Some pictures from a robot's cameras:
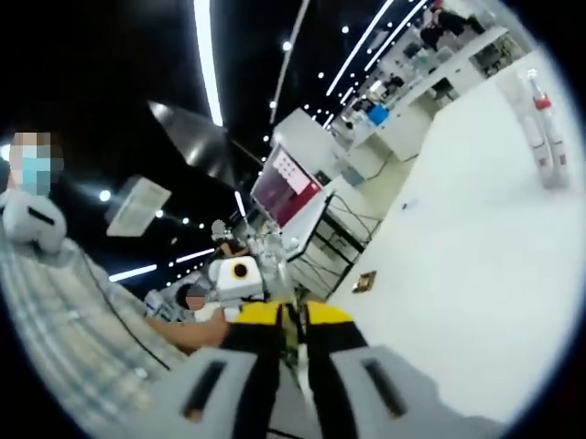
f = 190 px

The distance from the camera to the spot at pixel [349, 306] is 40.2 centimeters.
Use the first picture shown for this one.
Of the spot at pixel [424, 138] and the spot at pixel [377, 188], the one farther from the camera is the spot at pixel [377, 188].
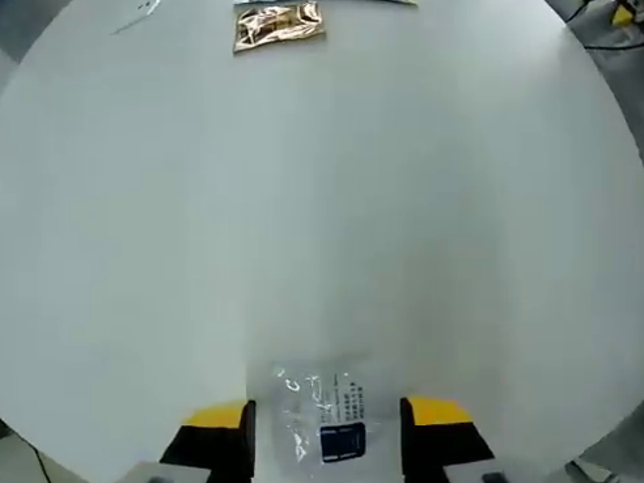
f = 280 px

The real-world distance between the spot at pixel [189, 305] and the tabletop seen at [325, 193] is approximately 8.3 centimeters.
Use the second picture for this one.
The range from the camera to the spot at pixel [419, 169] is 12.9 centimeters.
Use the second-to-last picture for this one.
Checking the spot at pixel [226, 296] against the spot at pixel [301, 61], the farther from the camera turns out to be the spot at pixel [301, 61].
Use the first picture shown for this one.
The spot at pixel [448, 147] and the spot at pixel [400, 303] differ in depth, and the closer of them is the spot at pixel [400, 303].
